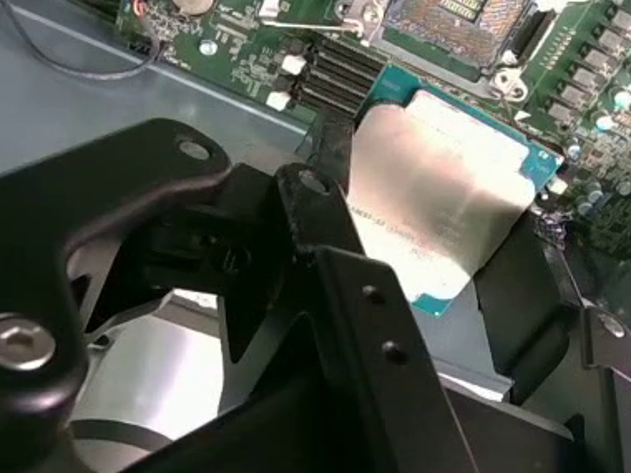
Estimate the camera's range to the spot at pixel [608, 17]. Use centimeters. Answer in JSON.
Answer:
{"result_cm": 29.0}
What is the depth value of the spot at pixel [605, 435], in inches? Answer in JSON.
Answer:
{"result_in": 3.3}
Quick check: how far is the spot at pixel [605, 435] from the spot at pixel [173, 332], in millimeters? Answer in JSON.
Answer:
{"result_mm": 376}
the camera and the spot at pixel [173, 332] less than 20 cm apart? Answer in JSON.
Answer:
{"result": false}
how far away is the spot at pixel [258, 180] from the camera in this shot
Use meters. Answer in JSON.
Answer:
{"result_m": 0.116}
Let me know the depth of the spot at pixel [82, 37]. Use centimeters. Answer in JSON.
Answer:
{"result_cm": 32.1}
